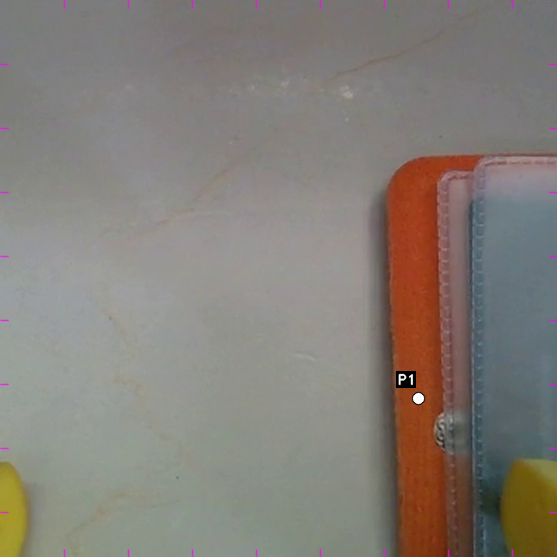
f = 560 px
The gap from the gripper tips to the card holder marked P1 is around 0.033 meters.
